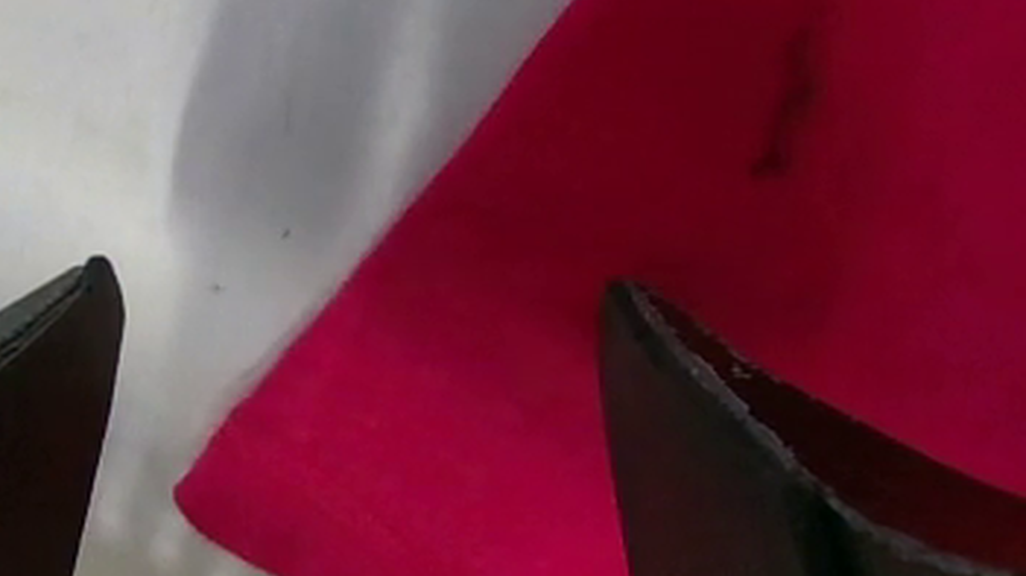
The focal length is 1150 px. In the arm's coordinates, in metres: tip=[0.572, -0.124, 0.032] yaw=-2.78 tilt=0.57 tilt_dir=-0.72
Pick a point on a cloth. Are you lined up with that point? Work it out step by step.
Cloth: at (942, 92)
Spot straight below the gripper: (388, 258)
Error right in the picture ~ 0.067 m
Error up in the picture ~ 0.031 m
Picture right, in the arm's axes = (cos(yaw), sin(yaw)) = (cos(-2.78), sin(-2.78)) = (-0.935, -0.354)
Picture up, in the arm's axes = (-sin(yaw), cos(yaw)) = (0.354, -0.935)
Move = error right * picture right + error up * picture up = 0.067 * (-0.935, -0.354) + 0.031 * (0.354, -0.935) = (-0.052, -0.053) m
New position = tip + move = (0.572, -0.124) + (-0.052, -0.053) = (0.520, -0.177) m
Length of the move = sqrt((-0.052)**2 + (-0.053)**2) = 0.074 m
Lined up (within 0.02 m)? 0.074 >= 0.02, so no
